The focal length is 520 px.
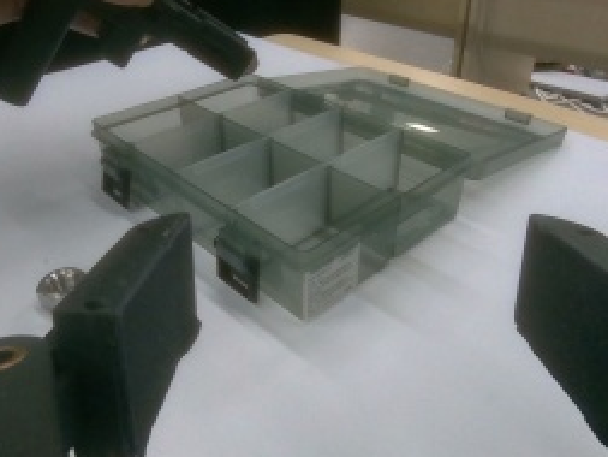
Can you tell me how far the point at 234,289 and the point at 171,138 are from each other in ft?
0.370

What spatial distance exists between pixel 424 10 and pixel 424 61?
69.3 centimetres

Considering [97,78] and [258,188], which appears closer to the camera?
[258,188]

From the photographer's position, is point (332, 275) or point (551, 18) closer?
point (332, 275)

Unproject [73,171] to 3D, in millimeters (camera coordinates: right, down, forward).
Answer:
(-158, -39, 358)

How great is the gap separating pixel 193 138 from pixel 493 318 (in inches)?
7.99

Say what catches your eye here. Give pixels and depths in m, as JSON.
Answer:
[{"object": "box", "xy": [318, 164], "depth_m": 0.271}]

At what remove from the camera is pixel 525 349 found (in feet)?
0.740

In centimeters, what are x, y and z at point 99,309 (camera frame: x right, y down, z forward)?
(-2.6, 1.0, 6.6)

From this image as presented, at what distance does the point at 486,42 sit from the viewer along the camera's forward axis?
168.4 cm

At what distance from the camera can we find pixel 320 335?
23.4 centimetres

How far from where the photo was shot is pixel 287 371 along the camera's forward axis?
0.218 metres

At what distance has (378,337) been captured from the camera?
0.763 ft

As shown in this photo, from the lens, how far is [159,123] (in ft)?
1.145

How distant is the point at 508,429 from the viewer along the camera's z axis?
19.4 cm

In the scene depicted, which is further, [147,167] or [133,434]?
[147,167]

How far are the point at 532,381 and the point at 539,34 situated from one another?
1.627m

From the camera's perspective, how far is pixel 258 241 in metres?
0.227
